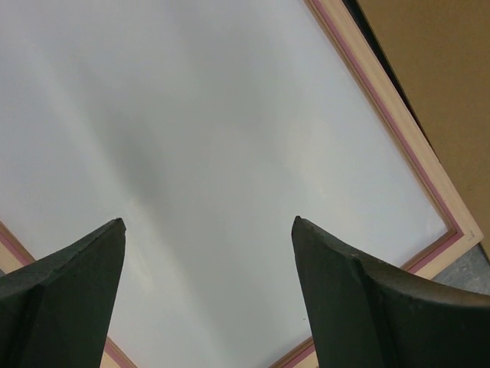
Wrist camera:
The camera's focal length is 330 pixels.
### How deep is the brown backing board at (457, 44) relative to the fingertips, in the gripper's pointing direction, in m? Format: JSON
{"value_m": 0.180}

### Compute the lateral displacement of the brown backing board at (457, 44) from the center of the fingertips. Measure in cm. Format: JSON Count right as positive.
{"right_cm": 20.4}

